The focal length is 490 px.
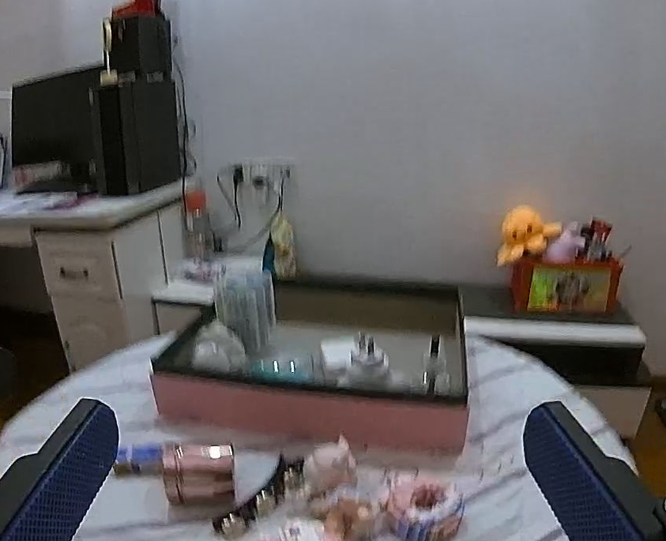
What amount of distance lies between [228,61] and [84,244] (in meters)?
0.76

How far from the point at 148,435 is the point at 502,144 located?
1.33 metres

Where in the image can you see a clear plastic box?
[246,306]

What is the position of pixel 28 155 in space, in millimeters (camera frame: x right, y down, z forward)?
(-1181, -446, 1588)

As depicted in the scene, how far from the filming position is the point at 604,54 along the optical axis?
4.039 ft

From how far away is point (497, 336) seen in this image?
1.21m

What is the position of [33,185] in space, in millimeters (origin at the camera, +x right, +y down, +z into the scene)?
(-1190, -337, 1657)

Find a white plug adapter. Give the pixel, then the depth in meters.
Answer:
[363, 354], 0.414 meters

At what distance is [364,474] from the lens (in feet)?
1.14

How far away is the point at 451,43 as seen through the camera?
1333 millimetres

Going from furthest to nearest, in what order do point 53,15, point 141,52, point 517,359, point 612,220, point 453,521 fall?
point 53,15 > point 612,220 > point 141,52 > point 517,359 > point 453,521

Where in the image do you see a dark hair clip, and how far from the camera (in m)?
[261, 497], 0.311 m

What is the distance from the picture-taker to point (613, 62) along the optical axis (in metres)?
1.23

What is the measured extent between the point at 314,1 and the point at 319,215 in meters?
0.70

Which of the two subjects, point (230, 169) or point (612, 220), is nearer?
point (612, 220)

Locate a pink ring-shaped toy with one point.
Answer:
(426, 504)

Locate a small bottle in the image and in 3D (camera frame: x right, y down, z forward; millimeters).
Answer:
(435, 359), at (88, 76, 406)

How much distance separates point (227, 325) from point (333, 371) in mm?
125

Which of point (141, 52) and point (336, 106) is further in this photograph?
point (336, 106)

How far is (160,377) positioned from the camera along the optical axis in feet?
1.32

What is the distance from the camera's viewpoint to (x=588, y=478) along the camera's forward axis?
0.256ft

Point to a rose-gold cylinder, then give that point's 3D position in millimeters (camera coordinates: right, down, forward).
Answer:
(201, 469), at (-89, 135, 303)

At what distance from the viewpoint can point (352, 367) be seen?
0.42 meters
